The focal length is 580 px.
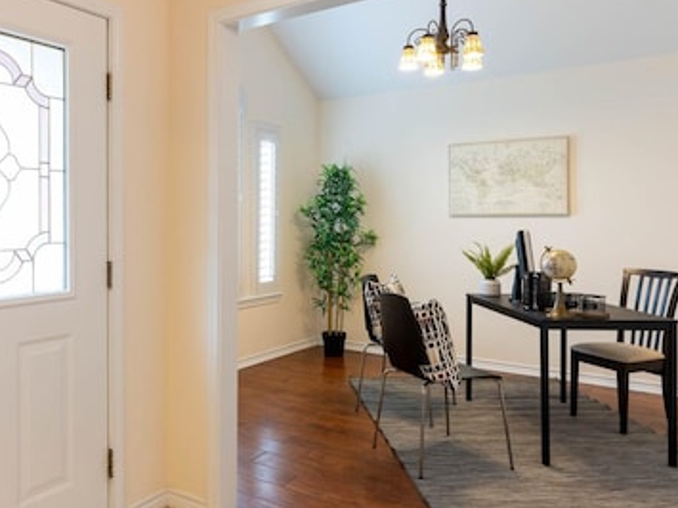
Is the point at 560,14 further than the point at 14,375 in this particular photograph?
Yes

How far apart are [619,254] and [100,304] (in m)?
4.03

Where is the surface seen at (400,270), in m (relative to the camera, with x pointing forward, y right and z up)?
(5.69, 0.54, -0.15)

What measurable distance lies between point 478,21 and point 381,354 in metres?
3.06

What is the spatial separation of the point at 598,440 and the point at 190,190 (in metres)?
2.78

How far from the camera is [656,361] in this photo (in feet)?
11.5

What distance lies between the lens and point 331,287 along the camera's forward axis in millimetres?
5683

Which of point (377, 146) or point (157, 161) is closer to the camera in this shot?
point (157, 161)

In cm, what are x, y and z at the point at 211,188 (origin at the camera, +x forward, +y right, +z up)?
(241, -55, 28)

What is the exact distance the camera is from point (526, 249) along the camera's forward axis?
12.7ft

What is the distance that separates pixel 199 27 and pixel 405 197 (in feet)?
11.4

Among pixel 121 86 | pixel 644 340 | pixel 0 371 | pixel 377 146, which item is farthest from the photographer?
pixel 377 146

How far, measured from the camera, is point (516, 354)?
5.25 m

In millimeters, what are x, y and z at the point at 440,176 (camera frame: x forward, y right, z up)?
(5481, 884, 709)

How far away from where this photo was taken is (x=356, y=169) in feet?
19.3

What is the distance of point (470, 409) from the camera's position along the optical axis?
417cm

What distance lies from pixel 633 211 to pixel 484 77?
158 cm

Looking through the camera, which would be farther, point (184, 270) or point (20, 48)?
point (184, 270)

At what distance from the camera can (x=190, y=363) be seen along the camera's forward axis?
252 centimetres

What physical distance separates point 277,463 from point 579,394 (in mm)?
2543

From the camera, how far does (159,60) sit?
8.05ft

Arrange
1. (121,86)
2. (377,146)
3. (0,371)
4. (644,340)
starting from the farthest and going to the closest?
(377,146) > (644,340) > (121,86) > (0,371)

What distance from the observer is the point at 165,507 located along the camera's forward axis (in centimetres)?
257
